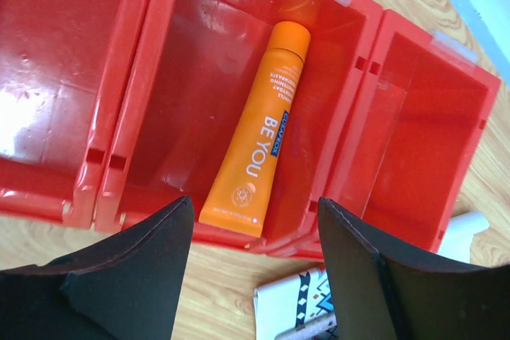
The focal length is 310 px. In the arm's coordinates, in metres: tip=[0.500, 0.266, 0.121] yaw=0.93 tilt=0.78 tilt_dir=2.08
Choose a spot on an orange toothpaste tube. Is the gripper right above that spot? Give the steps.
Orange toothpaste tube: at (234, 210)
Spot straight below the gripper: (217, 181)
Gap right in the image ≈ 0.010 m
Gap up in the image ≈ -0.020 m
Image right, in the arm's axes = (cos(yaw), sin(yaw)) = (cos(0.93), sin(0.93)) = (0.598, 0.802)
Image up, in the arm's axes = (-sin(yaw), cos(yaw)) = (-0.802, 0.598)
Move = gap right × image right + gap up × image up = 0.010 × (0.598, 0.802) + (-0.020) × (-0.802, 0.598) = (0.022, -0.004) m
Target = tip + move = (0.500, 0.266) + (0.022, -0.004) = (0.522, 0.262) m
Distance to move = √(0.022² + (-0.004)²) = 0.022 m
Lined up (within 0.02 m)? 0.022 ≥ 0.02, so no
